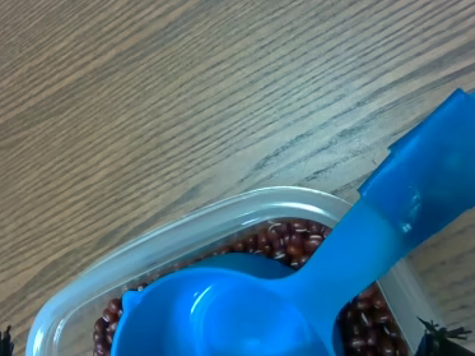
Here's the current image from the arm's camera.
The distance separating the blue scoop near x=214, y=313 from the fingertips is 9cm.
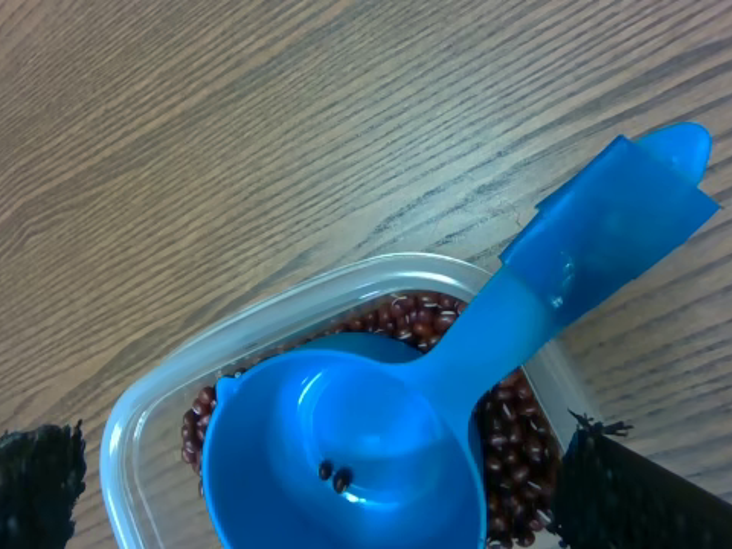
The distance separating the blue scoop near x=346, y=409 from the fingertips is 9cm.
